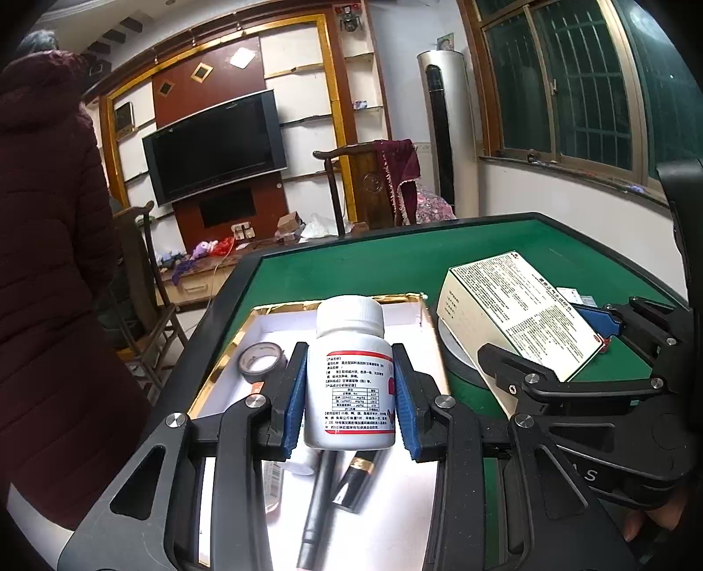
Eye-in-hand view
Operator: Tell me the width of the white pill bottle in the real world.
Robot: 3.1 centimetres
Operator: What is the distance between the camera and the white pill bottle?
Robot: 8.7 centimetres
